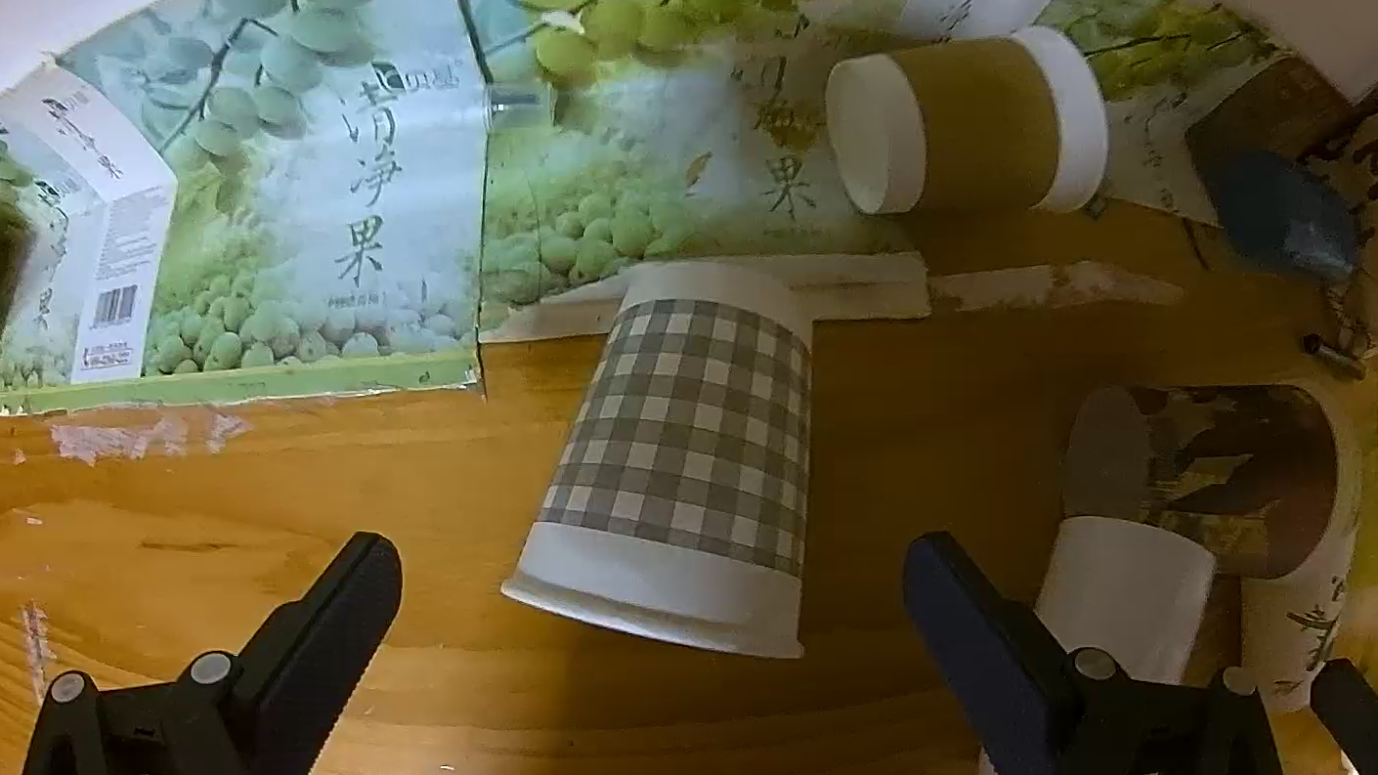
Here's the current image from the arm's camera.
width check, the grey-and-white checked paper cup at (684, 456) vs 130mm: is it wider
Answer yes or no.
no

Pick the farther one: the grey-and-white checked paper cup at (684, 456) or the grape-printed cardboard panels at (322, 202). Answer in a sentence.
Seen from the camera, of the grey-and-white checked paper cup at (684, 456) and the grape-printed cardboard panels at (322, 202) the further one is the grape-printed cardboard panels.

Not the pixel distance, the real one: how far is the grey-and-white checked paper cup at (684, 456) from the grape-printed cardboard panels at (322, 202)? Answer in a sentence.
The real-world distance between the grey-and-white checked paper cup at (684, 456) and the grape-printed cardboard panels at (322, 202) is approximately 6.7in.

